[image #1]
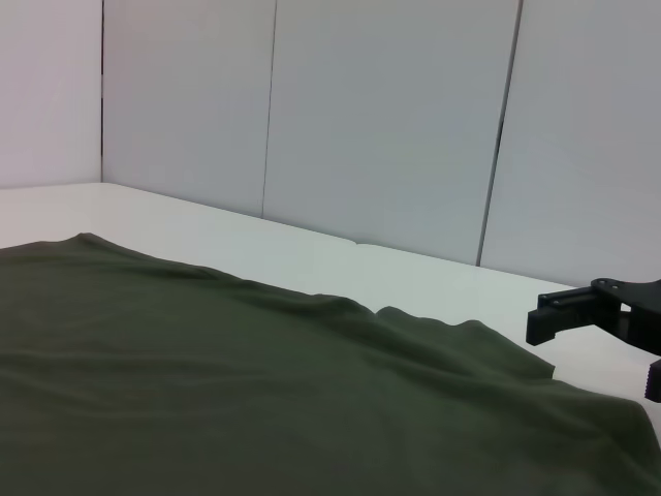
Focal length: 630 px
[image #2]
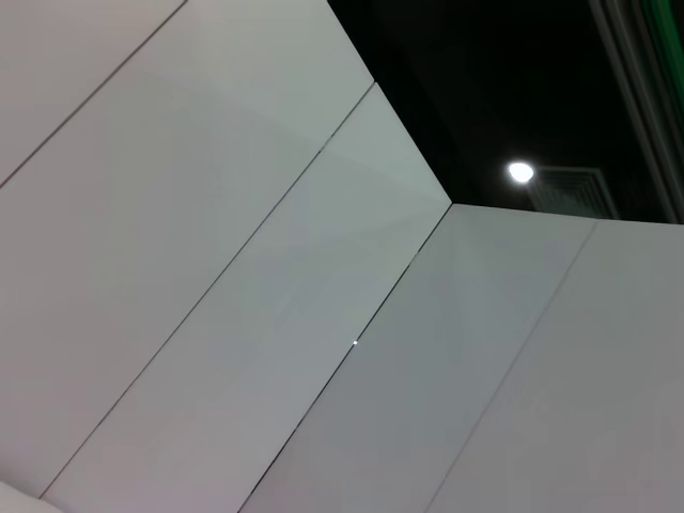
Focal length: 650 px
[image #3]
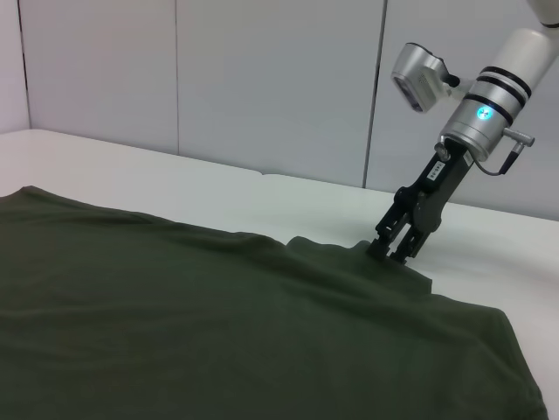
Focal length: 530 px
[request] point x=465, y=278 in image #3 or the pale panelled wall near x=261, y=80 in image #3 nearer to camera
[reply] point x=465, y=278 in image #3
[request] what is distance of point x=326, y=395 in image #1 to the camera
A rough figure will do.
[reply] 46 cm
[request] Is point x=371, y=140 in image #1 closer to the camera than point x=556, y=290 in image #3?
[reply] no
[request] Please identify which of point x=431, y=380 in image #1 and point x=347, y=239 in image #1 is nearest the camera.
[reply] point x=431, y=380 in image #1
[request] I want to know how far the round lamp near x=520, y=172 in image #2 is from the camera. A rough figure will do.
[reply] 344 cm
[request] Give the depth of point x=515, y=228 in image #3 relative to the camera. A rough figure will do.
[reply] 77 cm
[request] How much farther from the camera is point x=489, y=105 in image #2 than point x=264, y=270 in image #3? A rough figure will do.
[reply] 262 cm
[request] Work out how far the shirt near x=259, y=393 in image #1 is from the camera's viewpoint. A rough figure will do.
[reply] 45 cm
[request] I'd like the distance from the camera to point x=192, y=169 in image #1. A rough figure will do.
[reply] 114 cm
